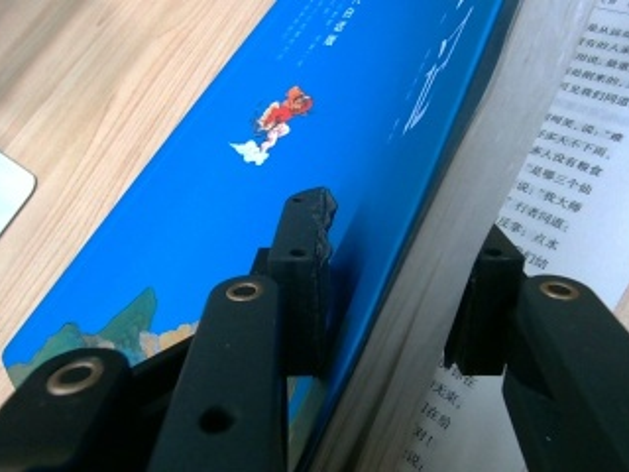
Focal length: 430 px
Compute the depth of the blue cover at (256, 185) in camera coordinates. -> I'd say 0.179 m.
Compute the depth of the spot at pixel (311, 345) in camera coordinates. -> I'd say 0.084 m.
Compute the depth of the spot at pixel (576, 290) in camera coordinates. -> I'd say 0.072 m.
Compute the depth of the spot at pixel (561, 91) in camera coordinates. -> I'd say 0.153 m.
